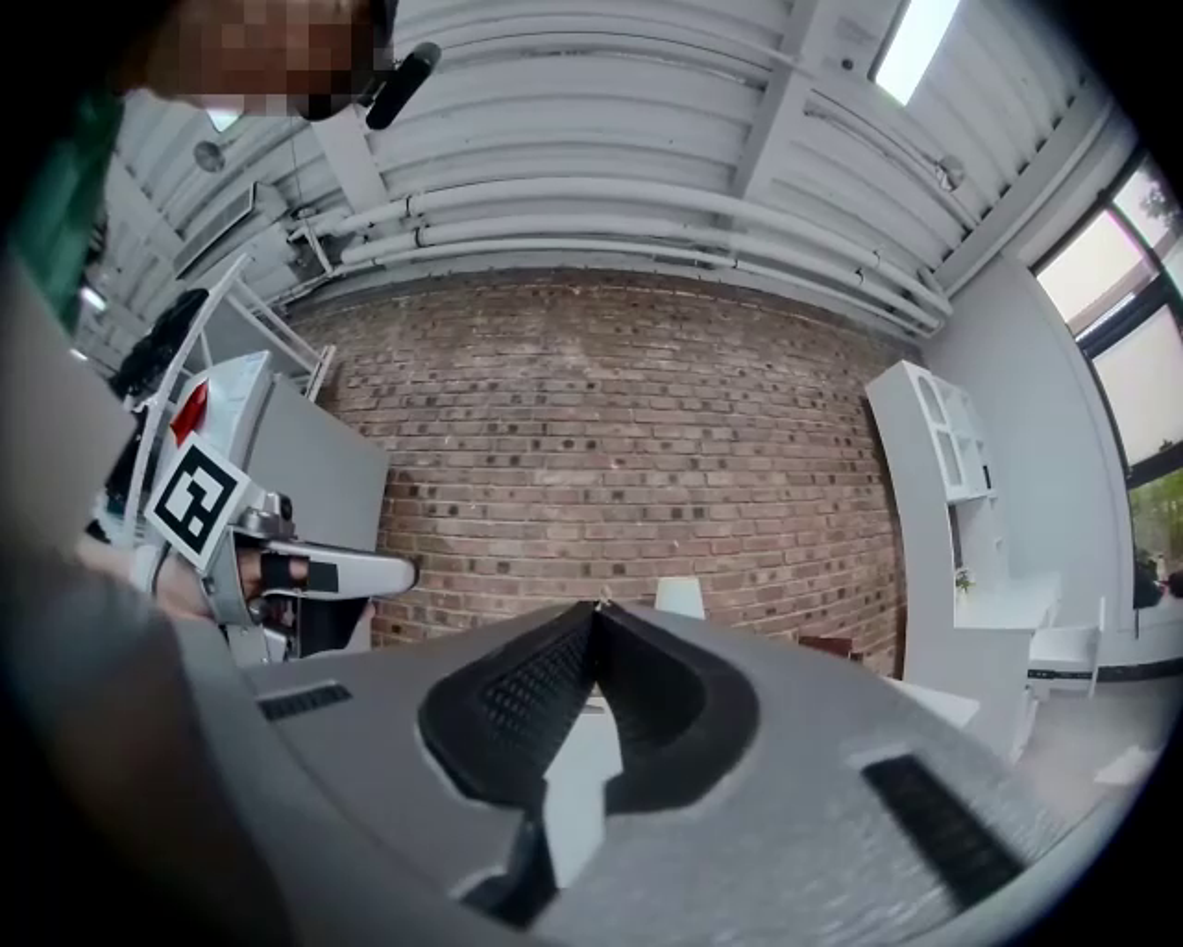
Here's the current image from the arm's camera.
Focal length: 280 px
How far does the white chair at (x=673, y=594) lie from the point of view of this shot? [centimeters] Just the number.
69.2
